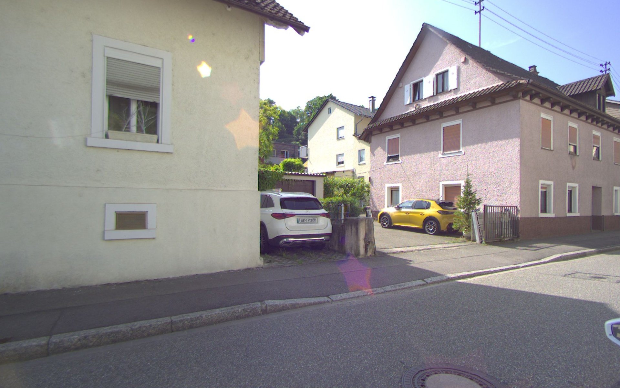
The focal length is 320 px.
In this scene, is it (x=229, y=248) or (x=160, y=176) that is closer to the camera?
(x=160, y=176)

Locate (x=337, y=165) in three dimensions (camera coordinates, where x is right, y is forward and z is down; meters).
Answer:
(2.59, 32.99, -3.09)

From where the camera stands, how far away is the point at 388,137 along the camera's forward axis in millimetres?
17996

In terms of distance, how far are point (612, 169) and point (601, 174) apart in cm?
176

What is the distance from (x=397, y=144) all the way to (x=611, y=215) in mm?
12455

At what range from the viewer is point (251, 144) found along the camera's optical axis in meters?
6.87

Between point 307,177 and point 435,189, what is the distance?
6.19 meters

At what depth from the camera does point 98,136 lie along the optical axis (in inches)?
215

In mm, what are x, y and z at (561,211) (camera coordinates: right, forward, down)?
(11210, 14322, 644)

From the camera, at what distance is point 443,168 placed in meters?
14.9

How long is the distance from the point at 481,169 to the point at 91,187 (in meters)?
13.5

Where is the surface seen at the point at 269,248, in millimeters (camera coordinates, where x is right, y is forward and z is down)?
(-1192, 8848, 1404)

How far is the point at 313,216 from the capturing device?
8.29 meters

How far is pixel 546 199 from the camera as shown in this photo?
44.9 ft

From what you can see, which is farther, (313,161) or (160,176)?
(313,161)

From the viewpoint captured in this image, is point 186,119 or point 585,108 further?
point 585,108

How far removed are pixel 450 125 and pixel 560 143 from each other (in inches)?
187

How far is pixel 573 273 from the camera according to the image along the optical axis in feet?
23.2

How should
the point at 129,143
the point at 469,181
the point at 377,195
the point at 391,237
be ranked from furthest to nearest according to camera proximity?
the point at 377,195
the point at 469,181
the point at 391,237
the point at 129,143

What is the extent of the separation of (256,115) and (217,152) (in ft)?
3.99

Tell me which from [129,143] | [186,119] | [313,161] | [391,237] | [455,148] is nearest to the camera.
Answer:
[129,143]

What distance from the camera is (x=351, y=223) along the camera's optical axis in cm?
839

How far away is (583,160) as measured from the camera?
15579 mm
